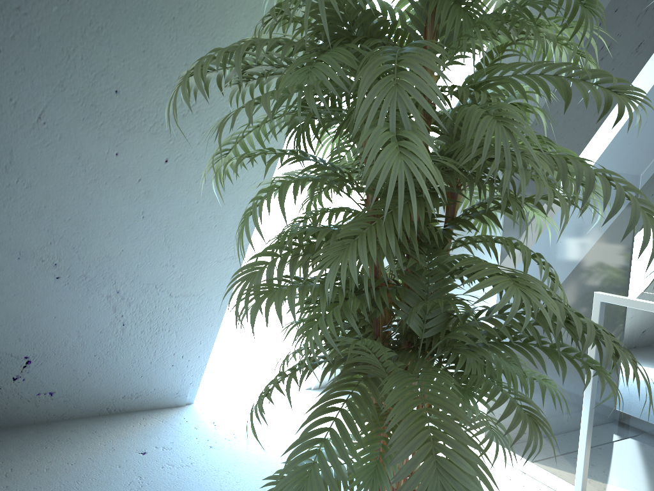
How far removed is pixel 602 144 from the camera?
7.11 feet

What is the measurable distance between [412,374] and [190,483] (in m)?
1.43

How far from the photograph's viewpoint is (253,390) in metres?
3.26

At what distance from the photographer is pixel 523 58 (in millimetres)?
2196

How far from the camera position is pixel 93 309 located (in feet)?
7.51

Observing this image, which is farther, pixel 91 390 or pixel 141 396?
pixel 141 396

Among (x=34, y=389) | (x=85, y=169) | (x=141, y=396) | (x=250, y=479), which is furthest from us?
(x=141, y=396)

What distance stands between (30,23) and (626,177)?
2.00 m

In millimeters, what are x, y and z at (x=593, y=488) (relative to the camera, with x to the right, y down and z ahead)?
(1026, 935, 2184)

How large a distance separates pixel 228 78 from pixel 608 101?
0.84 metres

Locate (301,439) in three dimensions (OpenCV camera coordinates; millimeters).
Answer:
(-52, 386, 1129)

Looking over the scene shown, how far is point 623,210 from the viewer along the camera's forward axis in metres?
2.09

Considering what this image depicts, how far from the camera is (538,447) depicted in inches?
94.9

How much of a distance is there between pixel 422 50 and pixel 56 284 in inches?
68.2

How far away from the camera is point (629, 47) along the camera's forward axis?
208cm

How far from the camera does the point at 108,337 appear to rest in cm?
244

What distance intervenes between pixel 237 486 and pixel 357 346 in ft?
4.38

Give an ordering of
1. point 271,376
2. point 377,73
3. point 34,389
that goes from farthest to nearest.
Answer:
point 271,376
point 34,389
point 377,73

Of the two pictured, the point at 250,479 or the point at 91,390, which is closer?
the point at 250,479

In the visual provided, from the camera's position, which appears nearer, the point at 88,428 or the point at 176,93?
the point at 176,93

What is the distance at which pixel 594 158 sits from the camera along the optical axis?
2193 mm

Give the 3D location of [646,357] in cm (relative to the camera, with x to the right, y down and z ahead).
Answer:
(113, 39, 201)

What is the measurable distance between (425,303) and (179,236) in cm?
130
